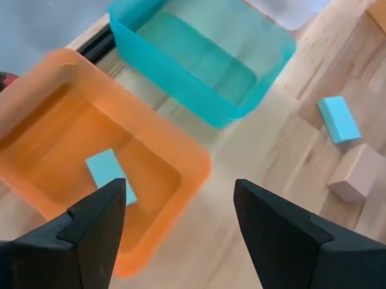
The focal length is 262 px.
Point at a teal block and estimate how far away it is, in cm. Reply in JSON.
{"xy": [339, 119], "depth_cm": 33.0}
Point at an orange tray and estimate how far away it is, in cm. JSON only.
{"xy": [6, 120], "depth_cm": 25.1}
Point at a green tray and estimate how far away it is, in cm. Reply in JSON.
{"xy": [264, 48], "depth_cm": 33.0}
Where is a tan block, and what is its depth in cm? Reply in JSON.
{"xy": [354, 172], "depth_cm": 28.9}
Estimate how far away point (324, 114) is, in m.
0.339
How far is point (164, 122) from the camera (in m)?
0.236
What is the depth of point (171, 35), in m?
0.351
